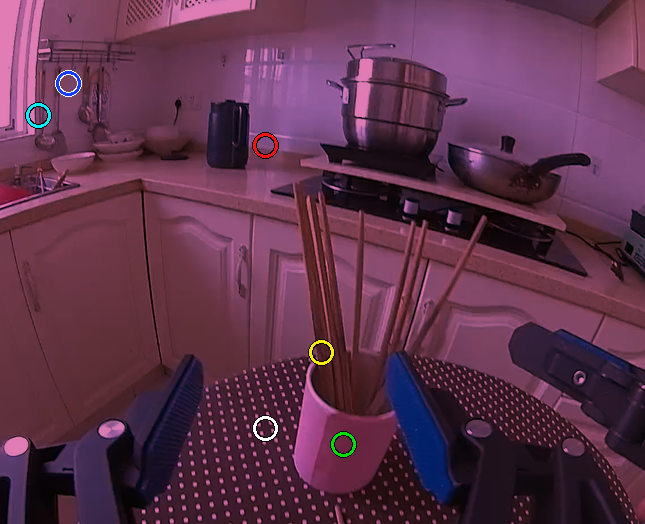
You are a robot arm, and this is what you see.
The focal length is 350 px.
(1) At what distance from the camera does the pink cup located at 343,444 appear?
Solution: 0.226 m
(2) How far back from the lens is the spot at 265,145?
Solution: 1.367 m
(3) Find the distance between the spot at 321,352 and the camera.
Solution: 0.265 m
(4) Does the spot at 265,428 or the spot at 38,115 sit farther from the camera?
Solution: the spot at 38,115
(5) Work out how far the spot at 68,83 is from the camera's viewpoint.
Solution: 0.975 m
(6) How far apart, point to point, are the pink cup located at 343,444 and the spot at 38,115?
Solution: 1.454 m
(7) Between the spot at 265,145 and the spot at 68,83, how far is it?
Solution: 0.887 m
